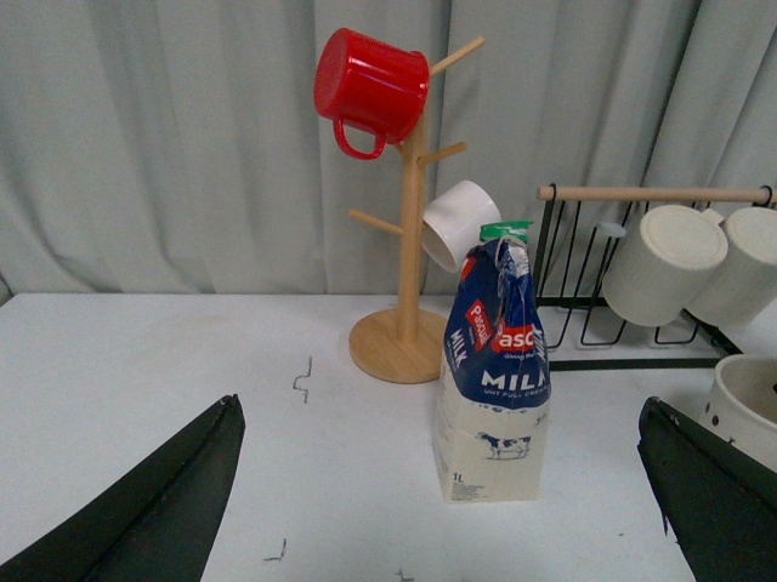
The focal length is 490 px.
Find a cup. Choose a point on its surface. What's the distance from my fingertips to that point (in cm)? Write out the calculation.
Where the fingertips would meet: pixel (431, 400), depth ≈ 10.2 cm
Cup: pixel (370, 87), depth ≈ 35.9 cm
Forward = object depth - fingertip depth = 35.9 - 10.2 = 25.7 cm
Right of the fingertips ≈ -2.2 cm
Down from the fingertips ≈ -17.8 cm
Distance = √(forward² + right² + down²) = √(25.7² + (-2.2)² + (-17.8)²) = 31.3 cm
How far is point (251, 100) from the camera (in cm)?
47.7
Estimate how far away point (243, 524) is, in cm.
35.5
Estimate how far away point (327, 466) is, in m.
0.404
